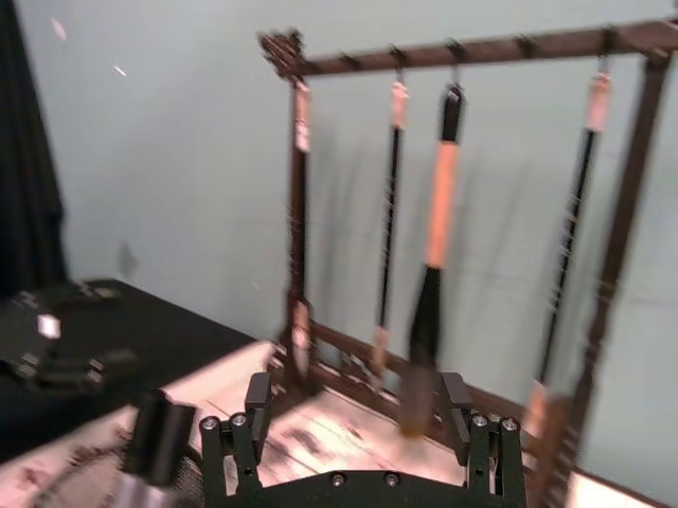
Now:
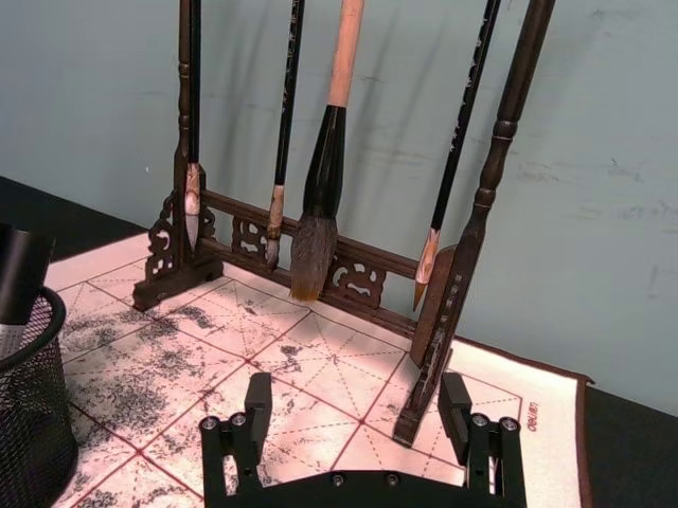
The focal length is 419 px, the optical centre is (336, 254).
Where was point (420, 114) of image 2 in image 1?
[513, 241]
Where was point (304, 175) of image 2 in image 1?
[401, 295]
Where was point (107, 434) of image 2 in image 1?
out of view
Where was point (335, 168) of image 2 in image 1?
[435, 320]
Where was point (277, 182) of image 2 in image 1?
[378, 324]
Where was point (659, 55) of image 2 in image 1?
out of view
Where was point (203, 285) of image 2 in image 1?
[313, 405]
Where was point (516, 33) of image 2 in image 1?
[607, 165]
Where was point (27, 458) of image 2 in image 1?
out of view
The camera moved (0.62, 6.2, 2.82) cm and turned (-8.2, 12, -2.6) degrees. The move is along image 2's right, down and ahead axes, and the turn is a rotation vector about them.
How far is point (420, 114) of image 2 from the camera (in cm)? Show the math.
Same point in image 1: (513, 241)
Lens distortion: small
Corrected for the turn = (513, 241) rotated by (8.2, -12, 2.6) degrees = (420, 189)
Parallax in y = 189 - 114 = 75 px
Pixels from centre = 189 - 254 = -65 px
Depth = (focal length * move down - pixels from centre * move ahead) / parallax = (419 * 6.2 - (-65) * 2.82) / 75 = (2597.8 - (-183.3)) / 75 = 2781.1 / 75 = 37.1 cm
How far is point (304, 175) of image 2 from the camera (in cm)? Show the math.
Same point in image 1: (401, 295)
Lens distortion: small
Corrected for the turn = (401, 295) rotated by (8.2, -12, 2.6) degrees = (312, 235)
Parallax in y = 235 - 175 = 60 px
Pixels from centre = 235 - 254 = -19 px
Depth = (focal length * move down - pixels from centre * move ahead) / parallax = (419 * 6.2 - (-19) * 2.82) / 60 = (2597.8 - (-53.58)) / 60 = 2651.38 / 60 = 44.2 cm
